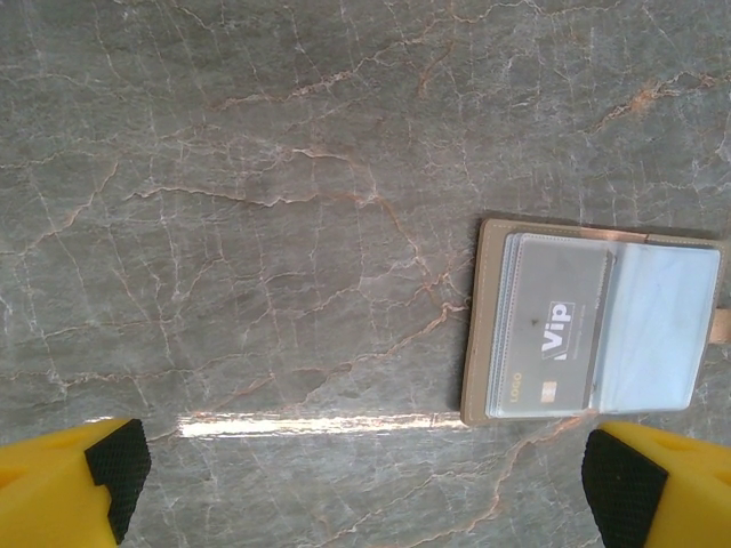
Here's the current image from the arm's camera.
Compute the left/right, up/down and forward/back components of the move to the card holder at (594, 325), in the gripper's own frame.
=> right 120 mm, down 54 mm, forward 133 mm
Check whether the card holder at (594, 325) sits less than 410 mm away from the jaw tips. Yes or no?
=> yes
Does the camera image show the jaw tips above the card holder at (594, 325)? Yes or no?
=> no
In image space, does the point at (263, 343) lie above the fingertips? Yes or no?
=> yes
